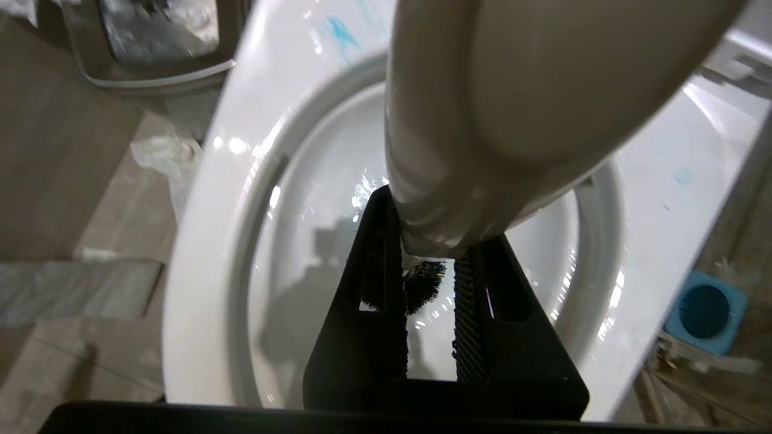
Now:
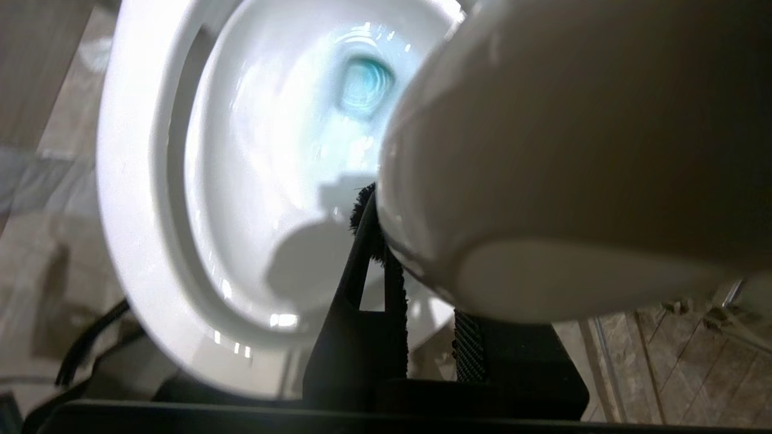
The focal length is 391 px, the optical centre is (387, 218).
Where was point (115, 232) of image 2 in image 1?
[179, 391]
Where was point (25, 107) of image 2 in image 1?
[74, 207]
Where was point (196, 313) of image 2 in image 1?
out of view
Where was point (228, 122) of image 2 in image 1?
[295, 245]
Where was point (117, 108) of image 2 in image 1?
[193, 252]
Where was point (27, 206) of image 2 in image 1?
[65, 313]
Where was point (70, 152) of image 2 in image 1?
[110, 248]
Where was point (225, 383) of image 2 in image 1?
out of view
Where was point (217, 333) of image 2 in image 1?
out of view
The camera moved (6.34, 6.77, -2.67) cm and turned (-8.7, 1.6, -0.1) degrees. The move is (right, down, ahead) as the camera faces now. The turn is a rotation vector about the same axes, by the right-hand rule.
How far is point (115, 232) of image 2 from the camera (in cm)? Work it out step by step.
In image 1: (179, 391)
Lens distortion: small
Without the rotation = (179, 391) rotated by (8.7, -1.6, 0.1) degrees = (176, 326)
Shift in y = 326 - 232 = 94 px
Pixels from centre = 326 - 218 = 108 px
Depth = (focal length * move down - pixels from centre * move ahead) / shift = (391 * 6.77 - 108 * (-2.67)) / 94 = (2647.07 - (-288.36)) / 94 = 2935.43 / 94 = 31.2 cm
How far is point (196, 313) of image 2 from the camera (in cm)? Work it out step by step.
In image 1: out of view, so can't triangulate
Estimated depth ≈ 32.6 cm
